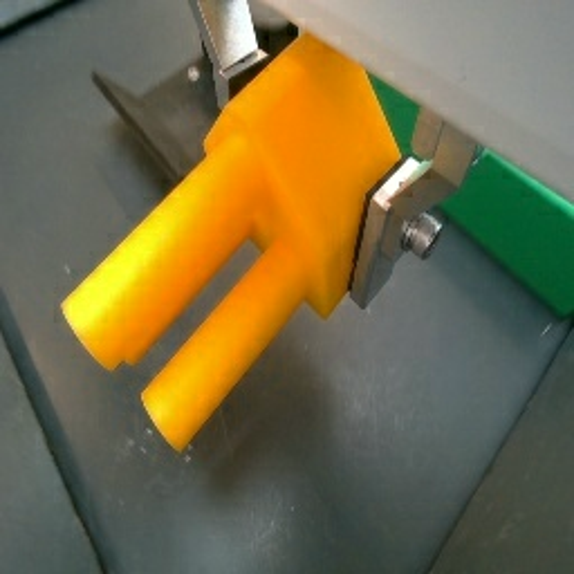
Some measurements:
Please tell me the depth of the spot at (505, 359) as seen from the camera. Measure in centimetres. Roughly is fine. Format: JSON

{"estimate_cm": 20}

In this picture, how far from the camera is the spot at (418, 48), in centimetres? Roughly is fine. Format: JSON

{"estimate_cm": 6}

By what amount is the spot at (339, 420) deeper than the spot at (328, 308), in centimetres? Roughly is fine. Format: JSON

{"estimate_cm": 6}

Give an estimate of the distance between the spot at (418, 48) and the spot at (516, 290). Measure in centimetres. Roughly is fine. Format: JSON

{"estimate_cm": 21}

